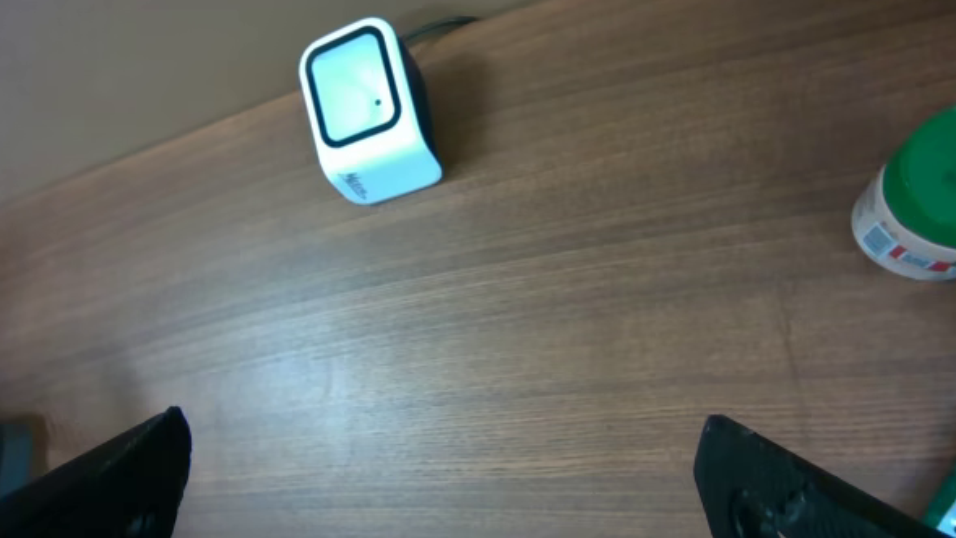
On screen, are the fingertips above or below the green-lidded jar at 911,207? In the photo, the fingertips are below the green-lidded jar at 911,207.
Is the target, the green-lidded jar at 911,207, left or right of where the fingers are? My answer: right.
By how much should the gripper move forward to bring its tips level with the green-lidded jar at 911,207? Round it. About 16 cm along the axis.
